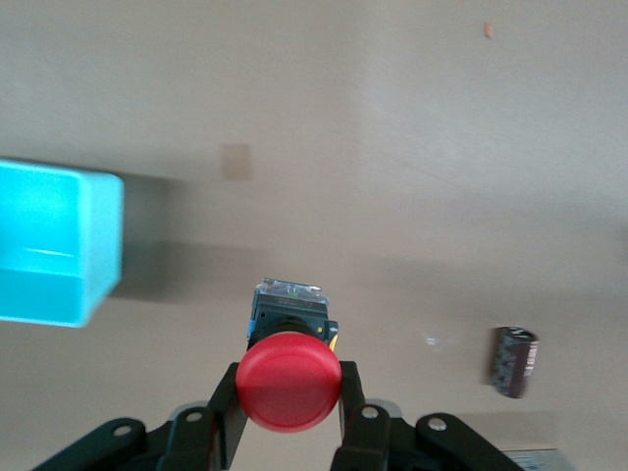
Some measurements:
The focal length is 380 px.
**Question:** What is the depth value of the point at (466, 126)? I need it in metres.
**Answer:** 0.319 m

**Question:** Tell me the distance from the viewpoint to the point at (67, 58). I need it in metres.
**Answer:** 0.284 m

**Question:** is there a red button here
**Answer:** Yes

